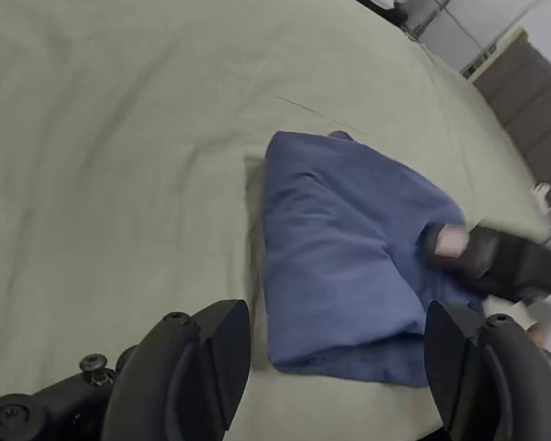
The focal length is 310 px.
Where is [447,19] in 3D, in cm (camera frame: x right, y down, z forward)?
(181.8, -216.8, 252.6)

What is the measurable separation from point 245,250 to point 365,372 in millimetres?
128

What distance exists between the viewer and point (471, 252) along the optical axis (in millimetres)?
204

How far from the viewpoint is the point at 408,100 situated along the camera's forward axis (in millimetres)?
550

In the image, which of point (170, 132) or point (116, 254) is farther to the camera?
point (170, 132)

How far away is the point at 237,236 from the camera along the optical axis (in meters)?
0.23

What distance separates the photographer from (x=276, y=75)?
35.9 centimetres

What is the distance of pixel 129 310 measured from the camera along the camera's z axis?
0.17 metres

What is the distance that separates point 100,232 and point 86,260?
0.068 ft

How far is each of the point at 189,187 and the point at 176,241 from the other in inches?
1.81

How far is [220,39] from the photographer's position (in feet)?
1.11

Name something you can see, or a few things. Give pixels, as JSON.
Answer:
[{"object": "green cloth", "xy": [38, 88]}, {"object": "blue short-sleeved shirt", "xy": [335, 230]}]

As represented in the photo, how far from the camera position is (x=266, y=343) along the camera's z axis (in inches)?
7.99

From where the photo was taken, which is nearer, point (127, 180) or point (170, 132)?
point (127, 180)

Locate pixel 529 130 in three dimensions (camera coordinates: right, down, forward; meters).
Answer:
(0.964, -0.319, 0.880)

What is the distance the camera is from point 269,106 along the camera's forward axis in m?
0.32

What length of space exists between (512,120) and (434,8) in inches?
111.22
